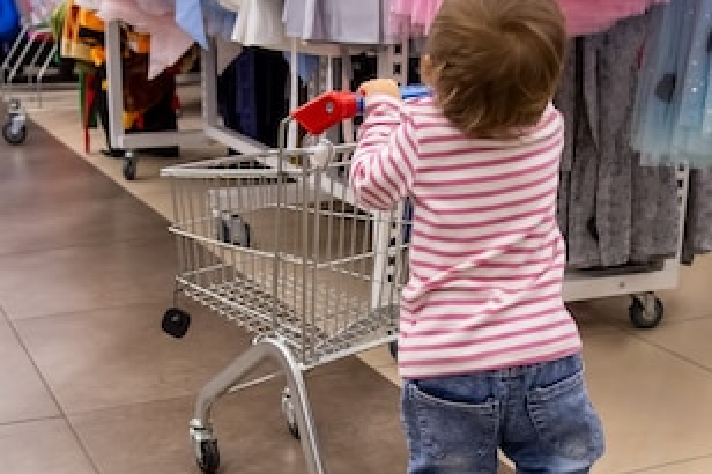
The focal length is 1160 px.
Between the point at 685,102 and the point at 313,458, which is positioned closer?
the point at 313,458

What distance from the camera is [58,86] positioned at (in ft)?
10.4

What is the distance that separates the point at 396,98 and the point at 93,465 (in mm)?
1047

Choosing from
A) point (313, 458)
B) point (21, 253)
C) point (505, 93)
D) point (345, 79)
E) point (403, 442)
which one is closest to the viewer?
point (505, 93)

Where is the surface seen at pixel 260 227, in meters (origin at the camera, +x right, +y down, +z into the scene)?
(-0.18, -0.02, 2.18)

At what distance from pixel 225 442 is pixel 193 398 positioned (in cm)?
26

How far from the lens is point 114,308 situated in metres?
3.34

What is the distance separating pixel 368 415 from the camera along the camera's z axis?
2669 mm

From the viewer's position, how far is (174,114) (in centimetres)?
511

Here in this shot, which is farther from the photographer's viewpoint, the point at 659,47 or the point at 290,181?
the point at 659,47

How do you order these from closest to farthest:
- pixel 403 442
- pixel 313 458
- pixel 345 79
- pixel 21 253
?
pixel 313 458
pixel 403 442
pixel 345 79
pixel 21 253

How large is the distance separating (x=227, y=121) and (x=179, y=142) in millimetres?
228

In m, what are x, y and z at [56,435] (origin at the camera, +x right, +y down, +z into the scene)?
(-0.66, 0.44, 2.51)

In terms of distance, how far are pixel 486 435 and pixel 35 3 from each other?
99 cm

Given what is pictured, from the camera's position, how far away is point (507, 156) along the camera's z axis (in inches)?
69.2

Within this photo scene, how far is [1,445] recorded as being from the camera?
96.9 inches

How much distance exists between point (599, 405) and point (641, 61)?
0.86m

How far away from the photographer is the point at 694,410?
273cm

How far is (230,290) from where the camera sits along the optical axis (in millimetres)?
2305

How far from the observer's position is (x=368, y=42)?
2921 mm

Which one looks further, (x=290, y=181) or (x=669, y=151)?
(x=669, y=151)

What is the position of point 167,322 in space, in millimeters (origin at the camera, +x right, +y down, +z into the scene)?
(-388, 176, 2367)

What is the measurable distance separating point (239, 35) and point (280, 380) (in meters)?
1.01
